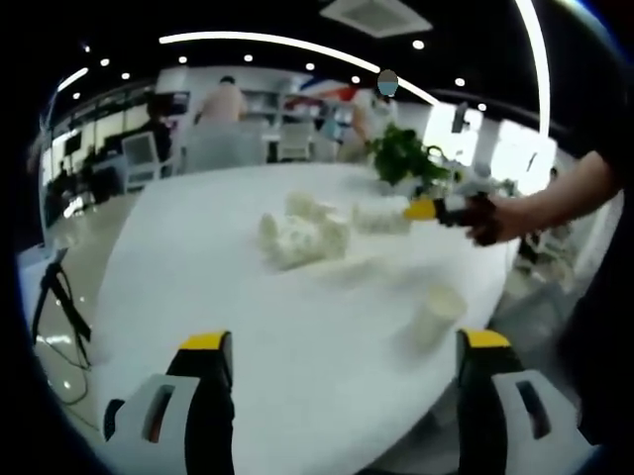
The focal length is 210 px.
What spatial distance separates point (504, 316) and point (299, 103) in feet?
17.83

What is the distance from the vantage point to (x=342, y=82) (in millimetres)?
4411

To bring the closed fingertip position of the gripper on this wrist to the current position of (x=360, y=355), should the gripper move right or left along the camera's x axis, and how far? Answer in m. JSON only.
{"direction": "right", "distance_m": 0.030}

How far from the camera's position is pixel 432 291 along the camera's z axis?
255 mm

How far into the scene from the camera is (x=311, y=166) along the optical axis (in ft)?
3.87

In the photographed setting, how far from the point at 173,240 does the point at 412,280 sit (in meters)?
0.55

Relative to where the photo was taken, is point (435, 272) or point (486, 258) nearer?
point (435, 272)

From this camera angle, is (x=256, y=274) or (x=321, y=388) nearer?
(x=321, y=388)

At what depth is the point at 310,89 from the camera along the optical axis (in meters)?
4.18

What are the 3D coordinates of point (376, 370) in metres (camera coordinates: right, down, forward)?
(0.049, 0.165, 0.235)

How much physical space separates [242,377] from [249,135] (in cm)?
115.0

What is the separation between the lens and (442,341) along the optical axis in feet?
0.93

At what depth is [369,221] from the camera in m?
0.33

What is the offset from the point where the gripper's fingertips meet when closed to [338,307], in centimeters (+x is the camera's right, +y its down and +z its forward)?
(0.1, 5.1, 20.0)

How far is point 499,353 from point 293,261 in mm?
347

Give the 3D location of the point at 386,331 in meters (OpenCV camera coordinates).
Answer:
(0.072, 0.133, 0.296)

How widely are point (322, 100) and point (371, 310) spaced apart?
557.8cm

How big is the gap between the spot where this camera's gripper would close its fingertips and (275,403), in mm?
155

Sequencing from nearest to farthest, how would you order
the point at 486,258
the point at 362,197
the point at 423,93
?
the point at 486,258
the point at 362,197
the point at 423,93

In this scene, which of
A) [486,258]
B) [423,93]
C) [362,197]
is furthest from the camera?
[423,93]

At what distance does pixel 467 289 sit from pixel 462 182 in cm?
23.9

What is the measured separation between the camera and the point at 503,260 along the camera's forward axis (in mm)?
566

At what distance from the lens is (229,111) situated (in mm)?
1743

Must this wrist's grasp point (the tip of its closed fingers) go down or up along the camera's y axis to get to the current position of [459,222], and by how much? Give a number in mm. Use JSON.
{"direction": "up", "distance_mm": 87}

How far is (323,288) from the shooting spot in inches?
14.00

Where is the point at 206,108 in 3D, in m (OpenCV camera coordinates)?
(-1.468, -1.492, 1.621)

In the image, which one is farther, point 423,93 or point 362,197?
point 423,93
